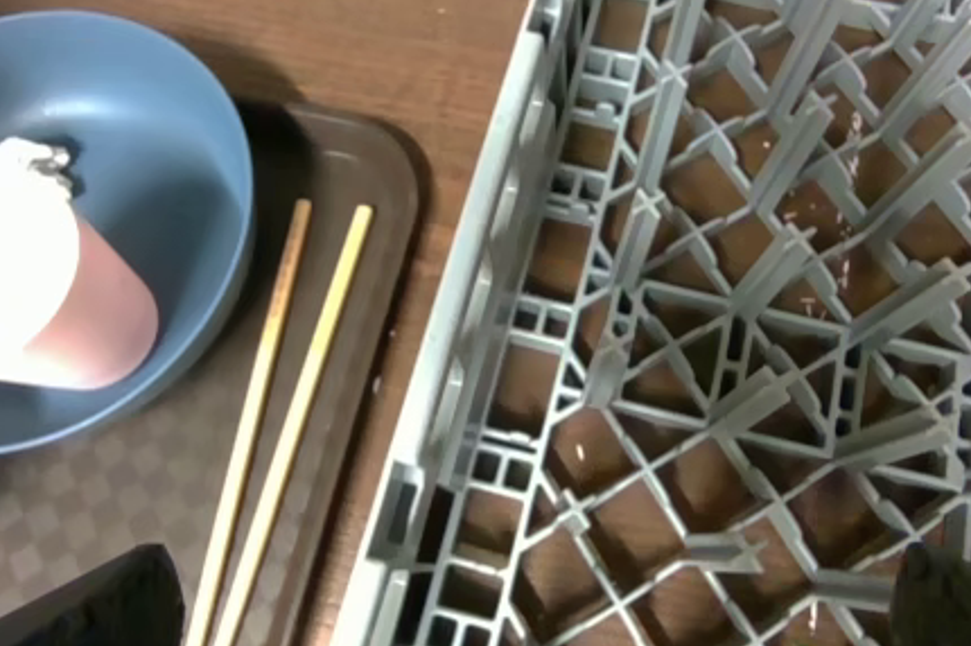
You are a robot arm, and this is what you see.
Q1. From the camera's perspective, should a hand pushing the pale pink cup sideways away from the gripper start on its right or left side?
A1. right

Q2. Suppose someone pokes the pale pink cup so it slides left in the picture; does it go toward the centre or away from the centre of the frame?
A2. away from the centre

